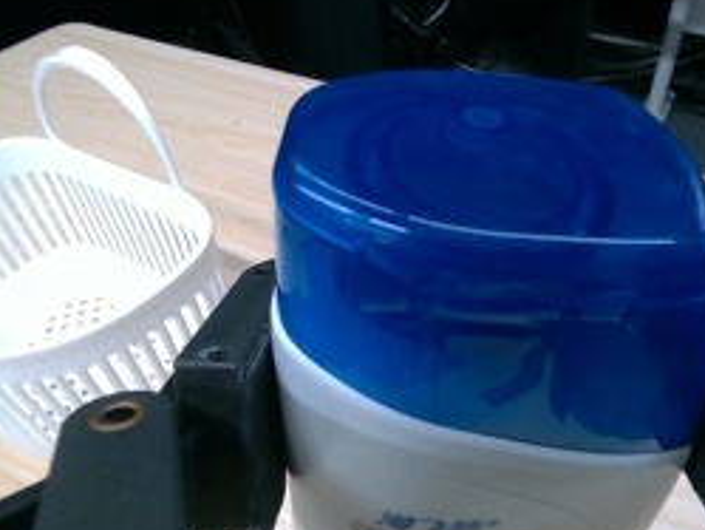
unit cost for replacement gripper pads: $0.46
Operator: Give me the range from the camera to pixel (140, 327). Answer in centimetres. Roughly is fine.
Robot: 25cm.
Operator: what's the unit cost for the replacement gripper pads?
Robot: The replacement gripper pads cost $0.46 each.
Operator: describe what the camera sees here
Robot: A black gripper is up against a white container with a translucent blue lid, with a white plastic basket beside it on a light wood table.
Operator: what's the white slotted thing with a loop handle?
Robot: A plastic basket
Operator: What depth does the camera see the blue cap at (499, 245) at? Answer in centimetres. Roughly is fine.
Robot: 6cm.
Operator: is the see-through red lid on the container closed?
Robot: The lid is blue, not red, and it looks closed.
